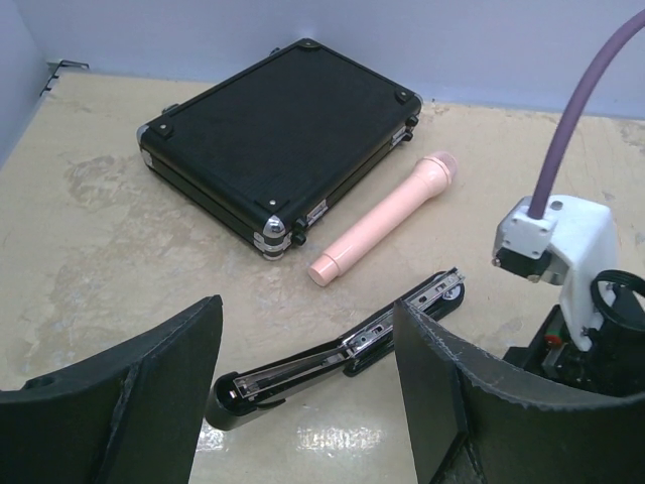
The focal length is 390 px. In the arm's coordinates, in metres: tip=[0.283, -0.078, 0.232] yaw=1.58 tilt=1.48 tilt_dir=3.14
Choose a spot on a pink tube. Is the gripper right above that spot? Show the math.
Pink tube: pixel (435, 170)
Going straight down, the gripper lands at: (292, 433)
Error right in the picture ≈ 0.153 m
Error up in the picture ≈ 0.274 m
Picture right, in the arm's axes = (cos(yaw), sin(yaw)) = (cos(1.58), sin(1.58)) = (-0.009, 1.000)
Picture up, in the arm's axes = (-sin(yaw), cos(yaw)) = (-1.000, -0.009)
Move = error right · picture right + error up · picture up = 0.153 · (-0.009, 1.000) + 0.274 · (-1.000, -0.009) = (-0.275, 0.151) m
Goal = tip + move = (0.283, -0.078) + (-0.275, 0.151) = (0.008, 0.073) m
Distance to move = √((-0.275)² + 0.151²) = 0.314 m
Lined up (within 0.02 m)? 0.314 ≥ 0.02, so no
